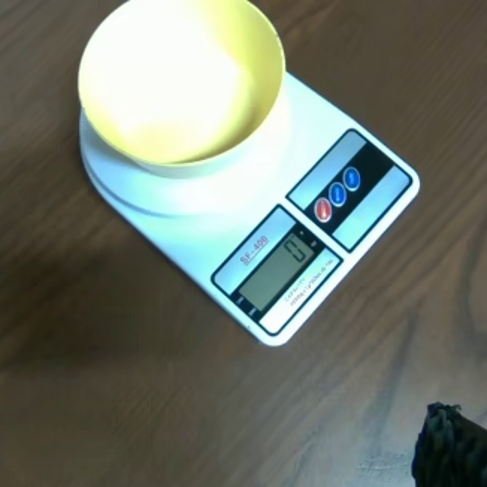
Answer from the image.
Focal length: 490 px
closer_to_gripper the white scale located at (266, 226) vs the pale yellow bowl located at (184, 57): the white scale
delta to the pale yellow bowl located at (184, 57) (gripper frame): 12 mm left, 57 mm up, 282 mm forward
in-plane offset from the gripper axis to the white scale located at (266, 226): 42 mm right, 41 mm down
